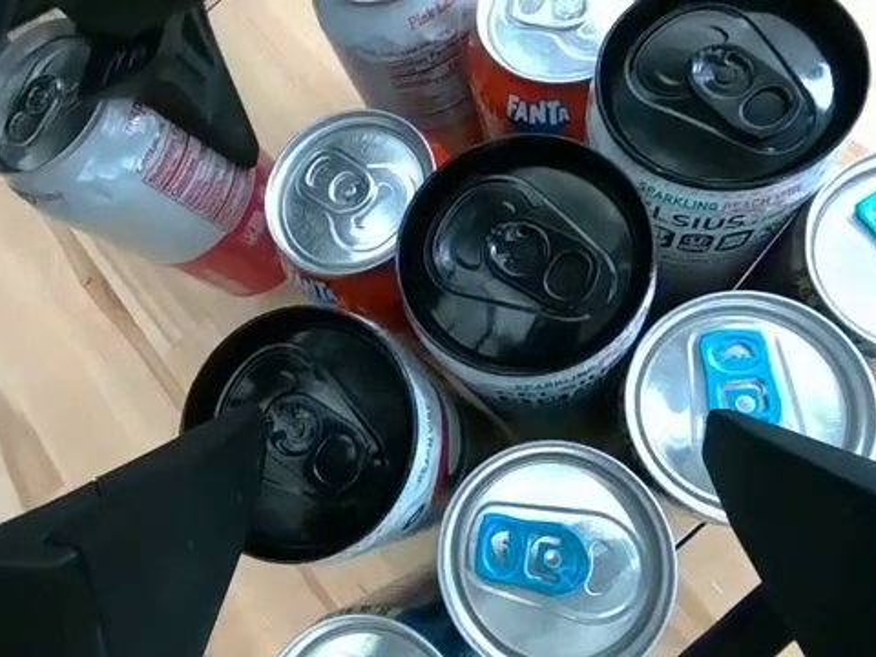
- the red can at (535, 39) relative to gripper: Right 0.7 inches / up 2.9 inches / forward 4.0 inches.
- the placed can at (555, 550) offset from fingertips: Right 0.6 inches / down 1.5 inches / forward 0.4 inches.
